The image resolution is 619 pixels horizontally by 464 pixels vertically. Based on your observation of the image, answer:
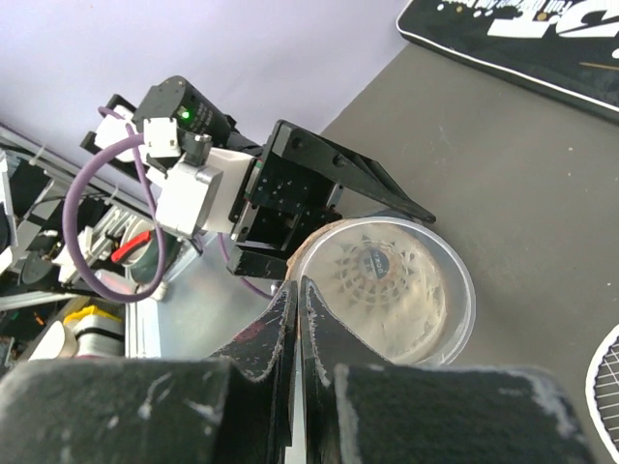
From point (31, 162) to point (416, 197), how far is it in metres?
0.66

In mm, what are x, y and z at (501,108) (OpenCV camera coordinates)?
(268, -177, 525)

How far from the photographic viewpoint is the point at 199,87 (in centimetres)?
70.2

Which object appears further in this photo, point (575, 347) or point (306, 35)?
point (306, 35)

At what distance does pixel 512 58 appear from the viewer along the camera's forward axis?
53.1cm

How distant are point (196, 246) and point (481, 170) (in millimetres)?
617

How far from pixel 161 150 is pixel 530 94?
19.60 inches

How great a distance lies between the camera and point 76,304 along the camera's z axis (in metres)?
2.55

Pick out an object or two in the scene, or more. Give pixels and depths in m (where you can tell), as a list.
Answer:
- white feather shuttlecock (377, 266): 0.166 m
- clear cap (387, 290)

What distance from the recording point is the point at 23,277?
1.53 m

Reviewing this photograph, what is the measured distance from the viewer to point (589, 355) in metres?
0.35

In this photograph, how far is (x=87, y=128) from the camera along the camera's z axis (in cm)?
68.0

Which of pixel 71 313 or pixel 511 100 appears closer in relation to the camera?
pixel 511 100

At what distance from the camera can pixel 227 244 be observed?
808 millimetres

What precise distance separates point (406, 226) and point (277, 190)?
136 mm

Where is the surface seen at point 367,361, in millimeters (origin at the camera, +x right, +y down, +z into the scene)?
(12, 25, 76)

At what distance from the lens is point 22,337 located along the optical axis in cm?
286.4

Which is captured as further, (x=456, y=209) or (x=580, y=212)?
(x=456, y=209)
